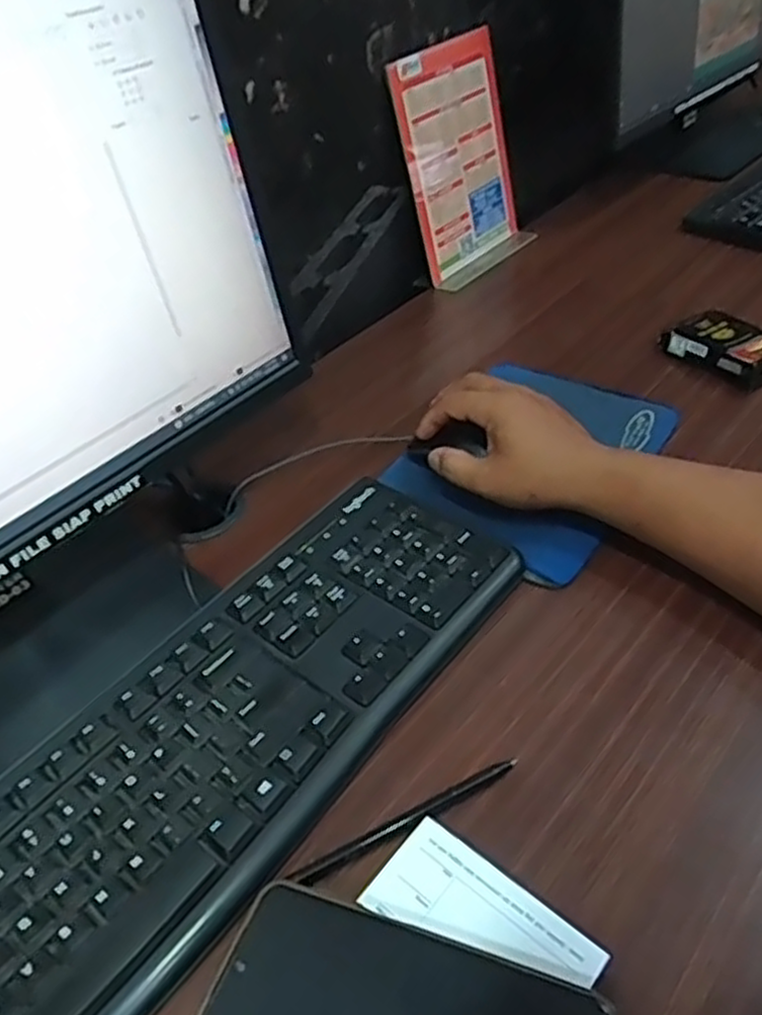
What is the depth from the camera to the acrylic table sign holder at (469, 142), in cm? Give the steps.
Edge pixels: (435, 45), (486, 272)
Actual size across the line of sight ≈ 24.3 cm
Size in pixels = sqrt((486 - 435)^2 + (272 - 45)^2) = 233 px
Focal length ≈ 770 px
Depth = focal length * actual size / size in pixels = 770 * 24.3 / 233 = 80.3 cm
